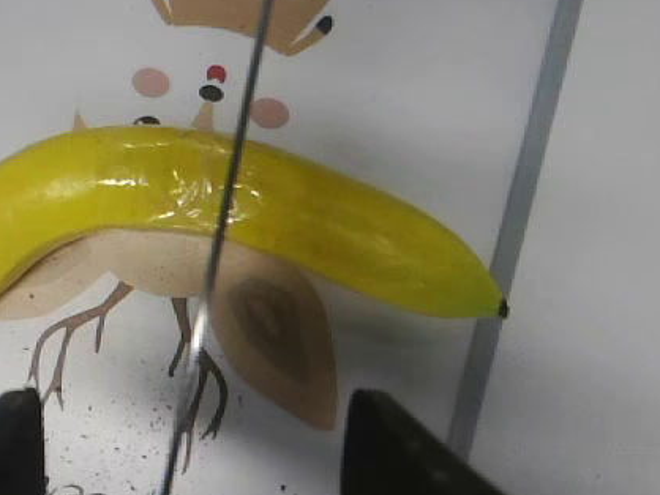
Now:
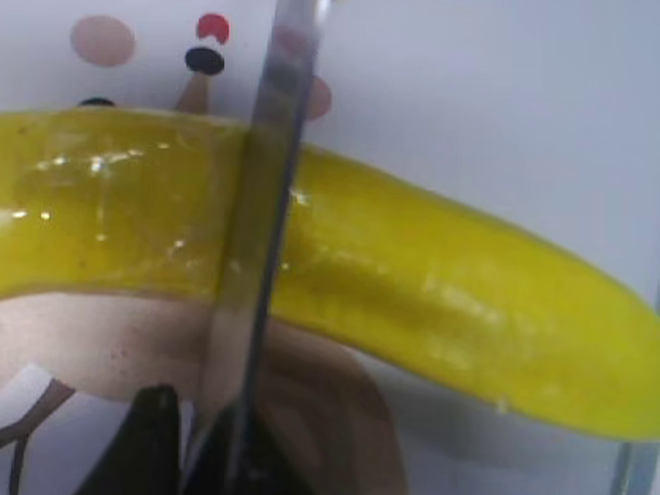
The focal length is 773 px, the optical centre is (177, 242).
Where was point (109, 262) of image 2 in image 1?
[144, 210]
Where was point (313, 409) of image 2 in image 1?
[275, 304]
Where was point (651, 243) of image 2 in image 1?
[497, 205]
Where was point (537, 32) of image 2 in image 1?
[422, 71]
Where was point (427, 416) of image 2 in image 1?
[346, 311]
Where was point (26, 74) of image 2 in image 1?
[105, 104]
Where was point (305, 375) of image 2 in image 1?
[270, 284]
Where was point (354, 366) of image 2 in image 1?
[300, 279]
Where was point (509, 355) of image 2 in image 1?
[369, 264]
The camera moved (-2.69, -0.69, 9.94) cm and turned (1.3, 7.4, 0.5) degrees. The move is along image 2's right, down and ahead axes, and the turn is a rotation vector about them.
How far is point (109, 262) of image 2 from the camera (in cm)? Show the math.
Match in image 1: (144, 210)
Lens distortion: small
With the camera's turn undone = (144, 210) rotated by (-1.3, -7.4, -0.5) degrees = (43, 228)
Parallax in x = 43 - 109 = -66 px
Pixels from centre = 43 - 177 = -134 px
Depth = (focal length × move right - pixels from centre × move ahead) / parallax = (773 × (-2.69) - (-134) × 9.94) / (-66) = (-2079.37 - (-1331.96)) / (-66) = -747.41 / (-66) = 11.3 cm
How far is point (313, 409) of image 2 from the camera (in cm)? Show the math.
Match in image 1: (275, 304)
Lens distortion: small
With the camera's turn undone = (275, 304) rotated by (-1.3, -7.4, -0.5) degrees = (175, 321)
Parallax in x = 175 - 313 = -138 px
Pixels from centre = 175 - 177 = -2 px
Depth = (focal length × move right - pixels from centre × move ahead) / parallax = (773 × (-2.69) - (-2) × 9.94) / (-138) = (-2079.37 - (-19.88)) / (-138) = -2059.49 / (-138) = 14.9 cm
